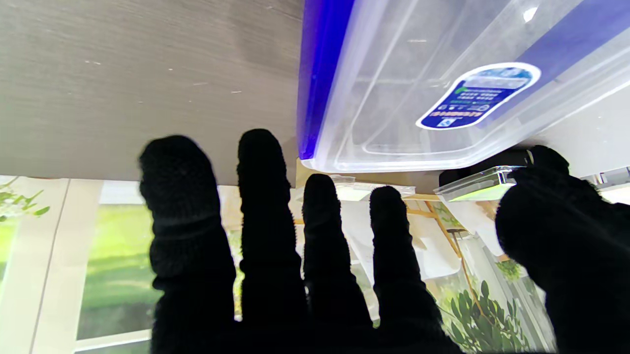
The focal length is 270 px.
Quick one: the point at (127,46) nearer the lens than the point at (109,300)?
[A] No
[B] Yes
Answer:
B
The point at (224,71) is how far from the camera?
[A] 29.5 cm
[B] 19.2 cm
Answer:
B
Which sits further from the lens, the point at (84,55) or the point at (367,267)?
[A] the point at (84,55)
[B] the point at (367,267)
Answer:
B
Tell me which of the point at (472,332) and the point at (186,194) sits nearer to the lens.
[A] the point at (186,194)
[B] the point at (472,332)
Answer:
A
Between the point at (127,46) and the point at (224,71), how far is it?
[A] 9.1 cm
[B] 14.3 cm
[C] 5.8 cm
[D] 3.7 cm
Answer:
C
